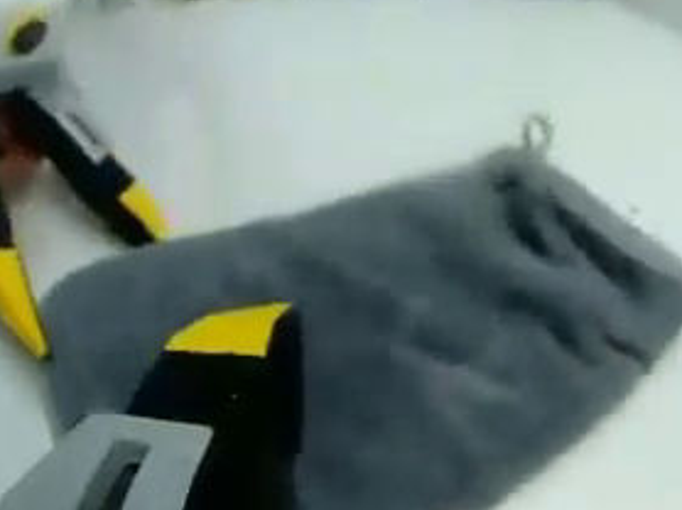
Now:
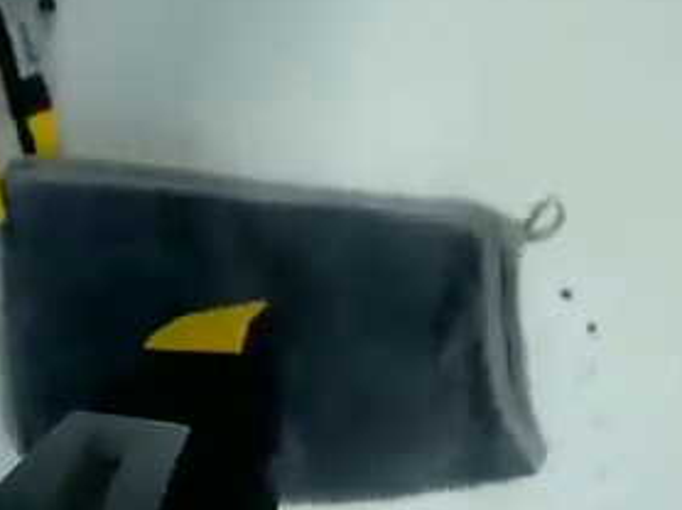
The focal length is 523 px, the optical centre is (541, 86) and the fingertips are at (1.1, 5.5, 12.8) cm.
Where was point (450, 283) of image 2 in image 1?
[510, 199]
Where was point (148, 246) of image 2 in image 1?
[215, 284]
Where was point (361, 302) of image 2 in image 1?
[449, 245]
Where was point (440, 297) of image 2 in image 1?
[509, 212]
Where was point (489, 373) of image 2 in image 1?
[603, 237]
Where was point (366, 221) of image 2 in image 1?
[402, 192]
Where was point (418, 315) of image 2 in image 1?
[503, 231]
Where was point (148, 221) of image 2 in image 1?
[204, 263]
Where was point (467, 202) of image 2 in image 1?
[473, 153]
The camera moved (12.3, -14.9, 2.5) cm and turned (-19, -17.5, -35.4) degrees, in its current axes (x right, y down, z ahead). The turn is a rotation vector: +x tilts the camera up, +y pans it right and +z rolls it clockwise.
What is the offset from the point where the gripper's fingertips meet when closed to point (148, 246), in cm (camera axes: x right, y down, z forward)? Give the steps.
In image 1: (215, 284)
Lens distortion: too large to triangulate
Depth by eye ≈ 21.4 cm
Right of the camera ≈ -21.3 cm
Down from the camera ≈ 8.6 cm
From the fingertips = (right, down, depth) - fingertips = (-21.3, 8.6, 21.4) - (1.1, 5.5, 12.8) = (-22.4, 3.1, 8.6) cm
Between the fingers? no
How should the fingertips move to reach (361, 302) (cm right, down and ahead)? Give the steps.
In image 1: (449, 245)
Lens distortion: too large to triangulate
Depth by eye ≈ 27.4 cm
Right of the camera ≈ -10.5 cm
Down from the camera ≈ 12.6 cm
From the fingertips = (right, down, depth) - fingertips = (-10.5, 12.6, 27.4) - (1.1, 5.5, 12.8) = (-11.6, 7.1, 14.6) cm
Between the fingers? no
